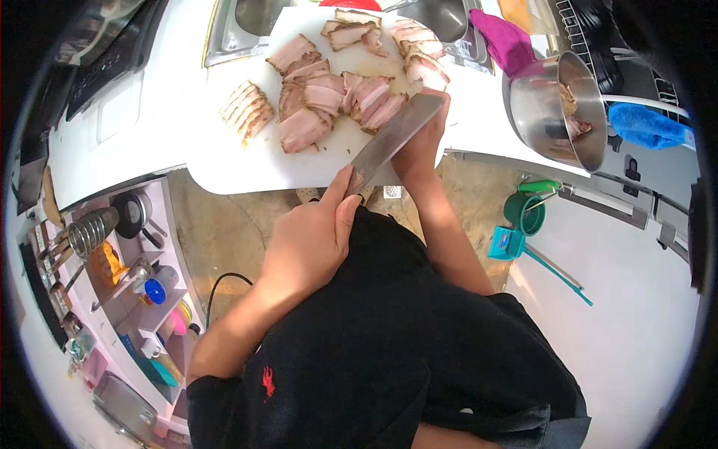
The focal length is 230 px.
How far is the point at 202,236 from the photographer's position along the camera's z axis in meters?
1.235

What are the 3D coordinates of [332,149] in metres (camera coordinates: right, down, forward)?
(-0.031, -0.115, 0.280)

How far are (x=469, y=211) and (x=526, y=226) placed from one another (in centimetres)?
49.7

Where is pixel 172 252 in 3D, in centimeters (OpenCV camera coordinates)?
(-121.9, 10.0, 115.4)

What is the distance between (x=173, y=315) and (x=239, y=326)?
1516mm

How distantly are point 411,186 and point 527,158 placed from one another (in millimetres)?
1374

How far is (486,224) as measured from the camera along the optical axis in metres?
1.426

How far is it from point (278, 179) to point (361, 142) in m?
0.119

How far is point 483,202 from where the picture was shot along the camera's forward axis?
52.80 inches

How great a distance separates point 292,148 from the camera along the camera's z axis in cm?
26.1

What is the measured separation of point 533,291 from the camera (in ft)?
4.494

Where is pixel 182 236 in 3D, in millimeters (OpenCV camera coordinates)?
(-1173, -8, 1215)

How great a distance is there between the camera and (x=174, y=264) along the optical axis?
1.182 m

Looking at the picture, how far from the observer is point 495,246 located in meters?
1.535

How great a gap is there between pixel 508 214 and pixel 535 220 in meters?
0.229

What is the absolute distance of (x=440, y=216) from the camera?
0.907 ft

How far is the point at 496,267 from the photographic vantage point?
1.651m

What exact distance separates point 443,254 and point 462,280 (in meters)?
0.046
